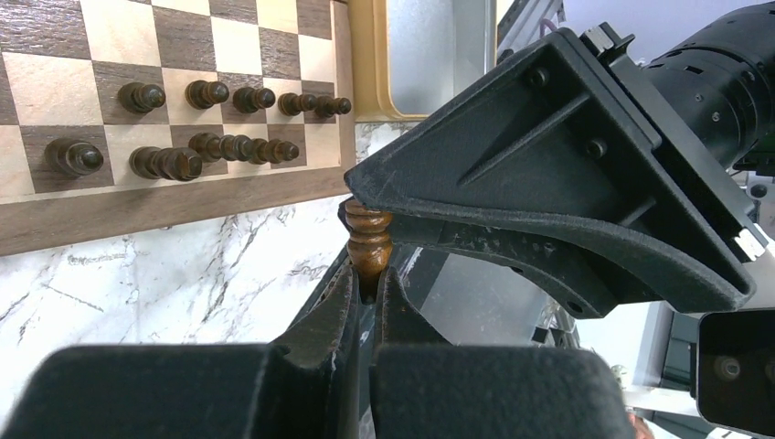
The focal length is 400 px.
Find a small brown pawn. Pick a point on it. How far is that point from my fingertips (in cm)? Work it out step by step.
Where the fingertips would meet: at (371, 274), depth ≈ 14.9 cm
Small brown pawn: at (369, 244), depth ≈ 13.6 cm
Ahead = object depth − fingertip depth = 13.6 − 14.9 = -1.3 cm
Right of the fingertips ≈ 0.0 cm
Down from the fingertips ≈ -1.2 cm
Total distance = √(ahead² + right² + down²) = √((-1.3)² + 0.0² + (-1.2)²) = 1.8 cm
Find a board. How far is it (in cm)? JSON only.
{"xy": [84, 46], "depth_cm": 18.2}
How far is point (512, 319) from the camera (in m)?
0.696
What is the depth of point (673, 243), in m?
0.125
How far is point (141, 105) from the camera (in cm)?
18.9
